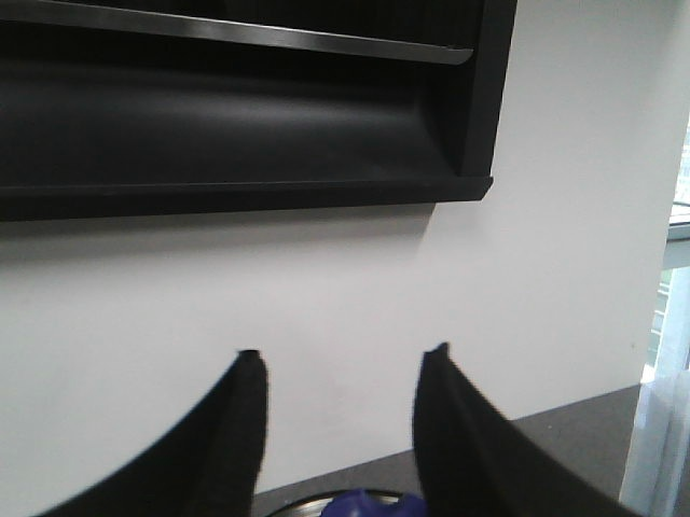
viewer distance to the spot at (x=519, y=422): 25.8 inches
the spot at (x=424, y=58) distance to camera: 16.9 inches
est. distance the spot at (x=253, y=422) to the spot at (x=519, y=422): 25.0 inches
